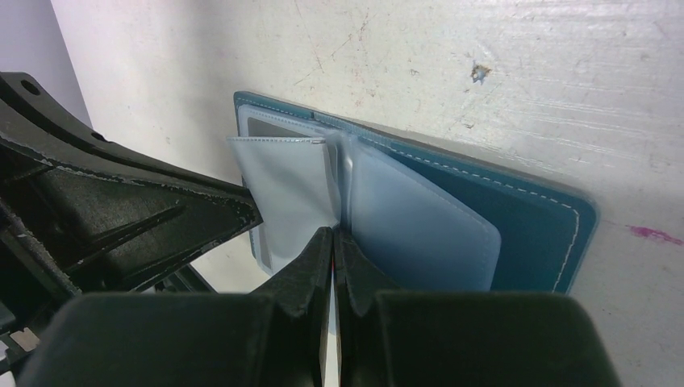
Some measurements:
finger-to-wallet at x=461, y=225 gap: 2.4 inches
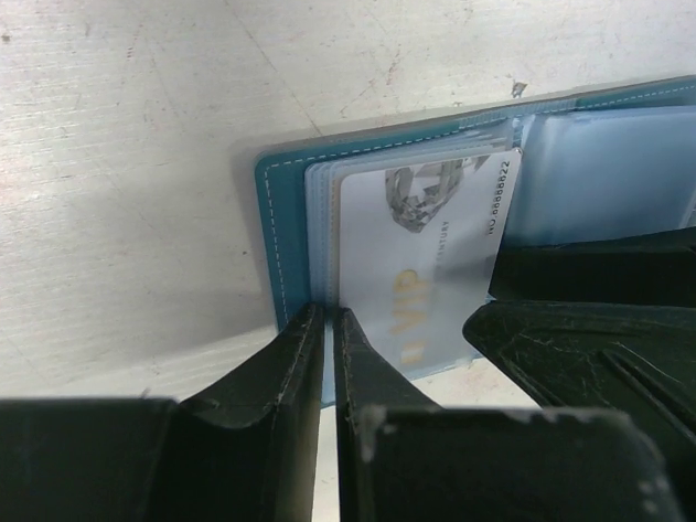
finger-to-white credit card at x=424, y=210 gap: 1.7 inches
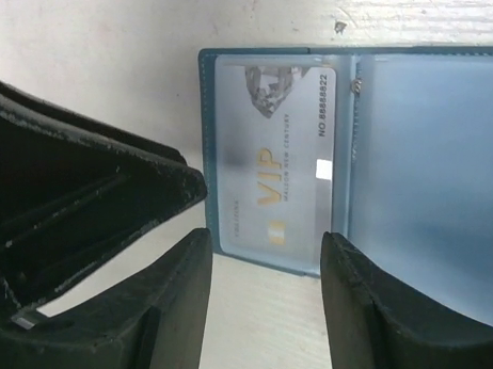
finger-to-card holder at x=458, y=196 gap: 2.7 inches
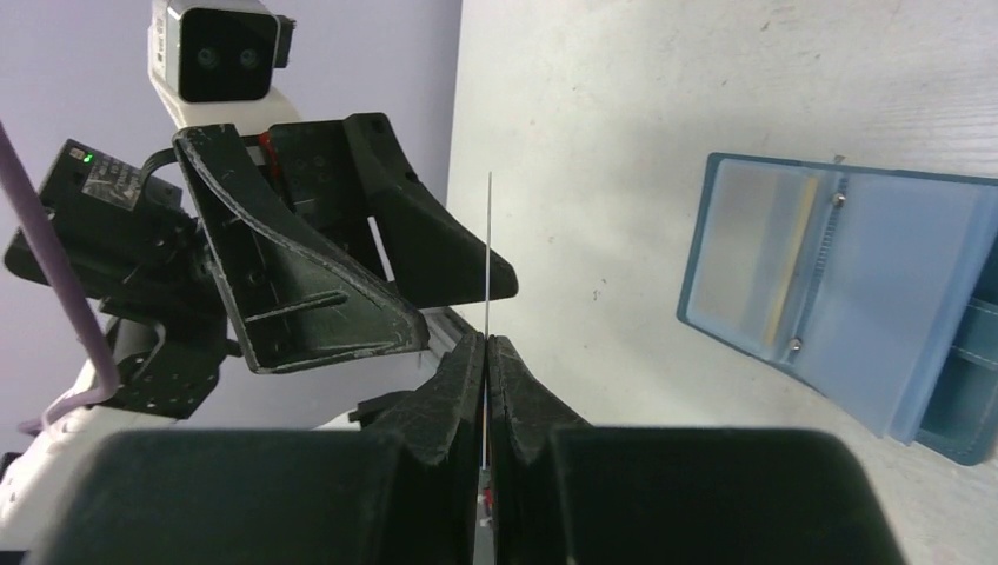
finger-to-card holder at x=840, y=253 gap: 6.9 inches
